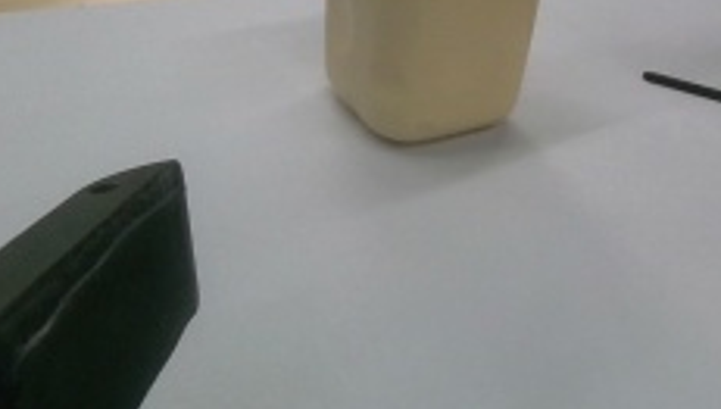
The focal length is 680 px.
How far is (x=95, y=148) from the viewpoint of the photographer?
0.309 metres

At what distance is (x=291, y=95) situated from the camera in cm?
35.5

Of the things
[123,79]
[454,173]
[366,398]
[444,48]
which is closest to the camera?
[366,398]

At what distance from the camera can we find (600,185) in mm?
302

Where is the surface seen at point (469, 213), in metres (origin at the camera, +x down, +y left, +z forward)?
(0.004, -0.047, 0.284)

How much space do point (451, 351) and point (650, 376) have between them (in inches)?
2.62

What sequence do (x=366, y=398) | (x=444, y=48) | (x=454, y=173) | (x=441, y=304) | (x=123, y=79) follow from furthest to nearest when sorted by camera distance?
1. (x=123, y=79)
2. (x=454, y=173)
3. (x=444, y=48)
4. (x=441, y=304)
5. (x=366, y=398)

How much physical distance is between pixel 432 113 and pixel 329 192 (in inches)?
2.33

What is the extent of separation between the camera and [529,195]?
0.296 metres

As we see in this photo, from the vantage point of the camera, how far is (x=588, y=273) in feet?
0.844

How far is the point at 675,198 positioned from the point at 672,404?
11.8 cm

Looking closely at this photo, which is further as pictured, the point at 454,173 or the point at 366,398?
the point at 454,173

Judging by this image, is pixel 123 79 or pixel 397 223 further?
pixel 123 79

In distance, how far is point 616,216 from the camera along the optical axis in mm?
285

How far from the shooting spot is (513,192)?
0.297 meters

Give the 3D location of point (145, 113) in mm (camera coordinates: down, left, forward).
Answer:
(-44, 101, 334)

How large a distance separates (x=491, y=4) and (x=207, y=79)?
159 millimetres

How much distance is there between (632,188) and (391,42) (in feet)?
0.425

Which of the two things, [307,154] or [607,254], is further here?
[307,154]

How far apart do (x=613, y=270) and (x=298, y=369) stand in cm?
12.7

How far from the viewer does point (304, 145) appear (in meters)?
0.319

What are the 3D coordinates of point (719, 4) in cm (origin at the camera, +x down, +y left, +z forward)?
(-16.1, -29.1, 50.5)

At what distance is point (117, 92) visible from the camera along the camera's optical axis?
0.348 metres
